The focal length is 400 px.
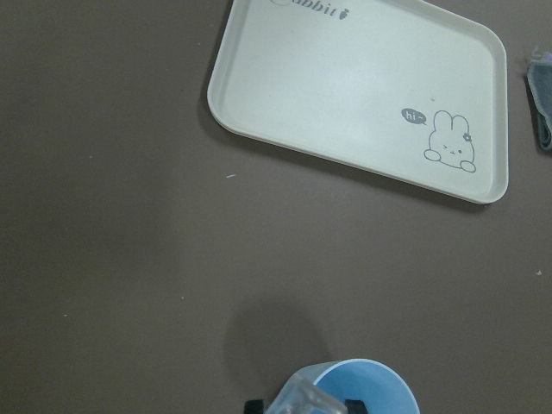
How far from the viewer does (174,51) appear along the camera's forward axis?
0.36m

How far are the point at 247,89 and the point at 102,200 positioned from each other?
16.0 centimetres

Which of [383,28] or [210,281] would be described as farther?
[383,28]

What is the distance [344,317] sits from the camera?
33.0 cm

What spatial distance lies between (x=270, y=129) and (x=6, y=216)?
0.710 ft

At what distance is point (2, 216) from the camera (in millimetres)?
287

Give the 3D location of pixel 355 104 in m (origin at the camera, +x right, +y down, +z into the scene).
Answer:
(0.078, -0.103, 0.393)

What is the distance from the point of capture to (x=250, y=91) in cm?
36.6

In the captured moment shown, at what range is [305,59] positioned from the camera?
0.39m

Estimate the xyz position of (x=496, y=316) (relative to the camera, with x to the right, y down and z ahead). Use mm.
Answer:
(202, 98, 367)

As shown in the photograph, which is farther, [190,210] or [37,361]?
[190,210]

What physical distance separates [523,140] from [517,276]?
0.16m

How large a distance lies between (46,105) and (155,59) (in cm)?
9.8

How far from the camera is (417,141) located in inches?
15.75

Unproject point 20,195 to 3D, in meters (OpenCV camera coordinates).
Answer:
(-0.188, -0.010, 0.294)

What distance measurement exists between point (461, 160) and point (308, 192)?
171mm

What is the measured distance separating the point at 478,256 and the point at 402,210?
87 millimetres

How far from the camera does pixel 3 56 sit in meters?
0.32

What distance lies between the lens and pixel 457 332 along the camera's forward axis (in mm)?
352

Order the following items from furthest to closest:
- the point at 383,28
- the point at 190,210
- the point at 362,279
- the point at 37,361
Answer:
the point at 383,28, the point at 362,279, the point at 190,210, the point at 37,361

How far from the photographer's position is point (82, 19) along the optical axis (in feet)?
1.13

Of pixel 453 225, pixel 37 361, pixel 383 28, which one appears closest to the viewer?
pixel 37 361

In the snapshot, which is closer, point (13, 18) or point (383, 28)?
point (13, 18)
